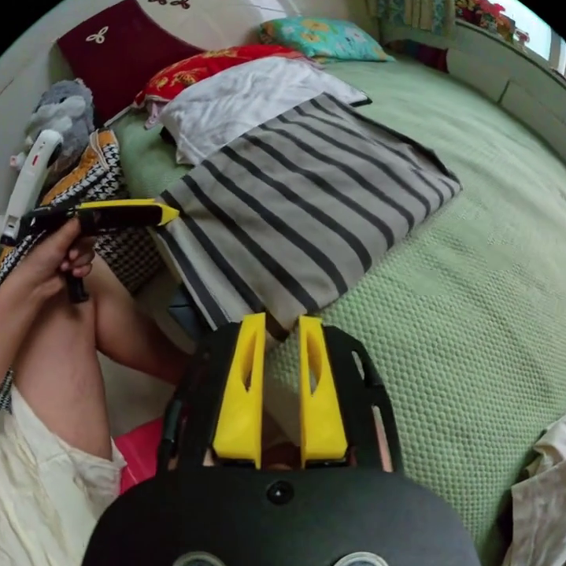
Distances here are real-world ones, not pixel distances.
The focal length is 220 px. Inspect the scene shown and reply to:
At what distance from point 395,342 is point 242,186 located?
0.292 meters

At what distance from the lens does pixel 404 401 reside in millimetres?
178

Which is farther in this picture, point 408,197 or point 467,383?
point 408,197

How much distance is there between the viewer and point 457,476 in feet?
0.398

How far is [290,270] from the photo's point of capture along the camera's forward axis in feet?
0.783

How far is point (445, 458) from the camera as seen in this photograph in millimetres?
138

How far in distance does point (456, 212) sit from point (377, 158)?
151 millimetres

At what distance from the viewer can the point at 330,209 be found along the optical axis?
27.5 cm

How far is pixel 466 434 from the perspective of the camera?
145 mm

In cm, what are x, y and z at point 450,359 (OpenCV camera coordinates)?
(18.4, 7.5, 18.9)

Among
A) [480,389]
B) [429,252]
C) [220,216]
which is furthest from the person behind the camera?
[220,216]

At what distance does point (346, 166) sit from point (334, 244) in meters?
0.153

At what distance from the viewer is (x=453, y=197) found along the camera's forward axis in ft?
0.973

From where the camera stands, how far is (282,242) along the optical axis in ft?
0.848

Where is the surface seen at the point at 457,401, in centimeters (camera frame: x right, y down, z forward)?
(18.7, 11.6, 16.6)

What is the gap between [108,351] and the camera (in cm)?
38.1

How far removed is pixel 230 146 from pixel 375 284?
341mm

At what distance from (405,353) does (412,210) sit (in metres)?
0.195

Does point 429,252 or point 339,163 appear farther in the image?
point 339,163

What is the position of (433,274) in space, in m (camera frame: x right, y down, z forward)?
(0.189, -0.018, 0.243)

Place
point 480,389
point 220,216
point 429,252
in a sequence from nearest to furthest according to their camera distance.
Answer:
point 480,389, point 429,252, point 220,216

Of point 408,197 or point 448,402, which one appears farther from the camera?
point 408,197

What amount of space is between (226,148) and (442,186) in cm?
37.1
